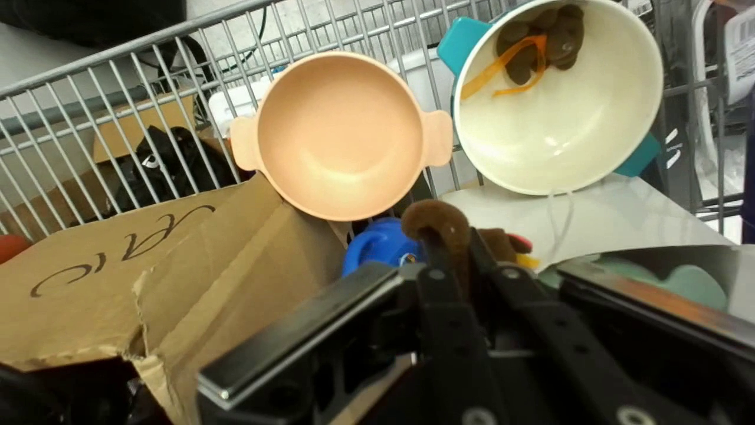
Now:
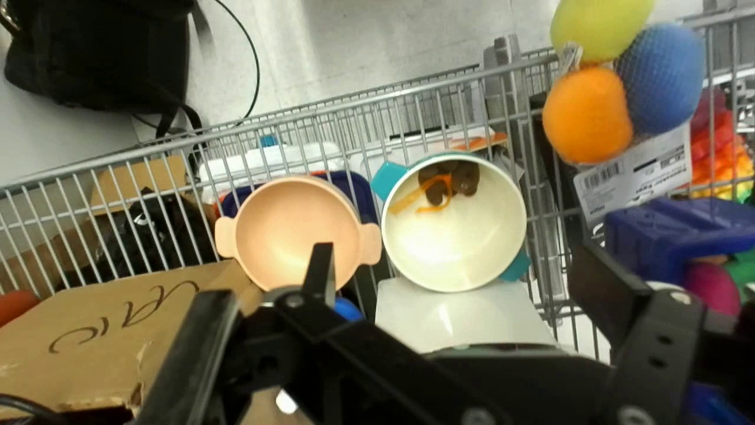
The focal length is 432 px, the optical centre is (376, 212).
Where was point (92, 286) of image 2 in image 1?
[91, 224]
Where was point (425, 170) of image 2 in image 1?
[511, 30]
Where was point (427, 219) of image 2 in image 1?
[505, 107]
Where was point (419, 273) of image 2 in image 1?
[502, 175]
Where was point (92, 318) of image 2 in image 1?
[87, 255]
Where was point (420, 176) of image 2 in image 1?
[501, 41]
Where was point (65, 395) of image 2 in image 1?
[38, 347]
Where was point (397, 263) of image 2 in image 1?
[474, 163]
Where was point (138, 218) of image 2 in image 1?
[147, 161]
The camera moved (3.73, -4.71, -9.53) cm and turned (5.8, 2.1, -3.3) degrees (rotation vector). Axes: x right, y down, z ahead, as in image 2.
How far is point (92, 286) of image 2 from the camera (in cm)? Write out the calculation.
In image 1: (91, 224)
Lens distortion: small
With the camera's turn undone = (91, 224) rotated by (-5.8, -2.1, 3.3) degrees = (64, 251)
Disparity in y = 251 - 286 = -35 px
Pixels from centre = 251 - 212 = 39 px
Depth = (focal length * move down - pixels from centre * move ahead) / disparity = (432 * (-4.71) - 39 * (-9.53)) / (-35) = (-2034.72 - (-371.67)) / (-35) = -1663.05 / (-35) = 47.5 cm
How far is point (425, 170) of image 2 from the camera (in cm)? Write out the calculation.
In image 1: (511, 30)
Lens distortion: small
With the camera's turn undone = (511, 30) rotated by (-5.8, -2.1, 3.3) degrees = (498, 88)
Disparity in y = 88 - 170 = -82 px
Pixels from centre = 88 - 212 = -124 px
Depth = (focal length * move down - pixels from centre * move ahead) / disparity = (432 * (-4.71) - (-124) * (-9.53)) / (-82) = (-2034.72 - 1181.72) / (-82) = -3216.44 / (-82) = 39.2 cm
